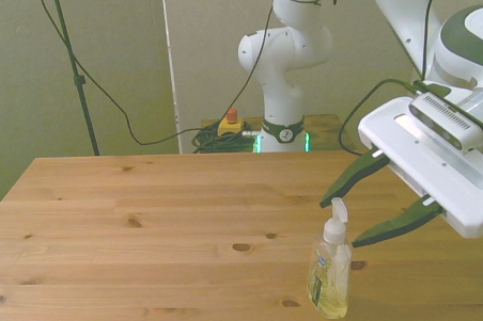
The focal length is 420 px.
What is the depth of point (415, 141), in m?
0.503
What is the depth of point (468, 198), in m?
0.440
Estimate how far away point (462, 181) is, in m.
0.453
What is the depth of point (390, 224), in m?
0.468
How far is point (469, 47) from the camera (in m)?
0.488
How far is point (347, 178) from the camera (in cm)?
52.3
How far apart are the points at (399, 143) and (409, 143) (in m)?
0.012
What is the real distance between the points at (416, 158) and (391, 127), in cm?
5.7
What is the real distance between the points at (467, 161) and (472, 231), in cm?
8.1
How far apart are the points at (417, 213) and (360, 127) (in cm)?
14.3
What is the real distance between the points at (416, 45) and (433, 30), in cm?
3.3
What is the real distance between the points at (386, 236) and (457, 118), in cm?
15.6
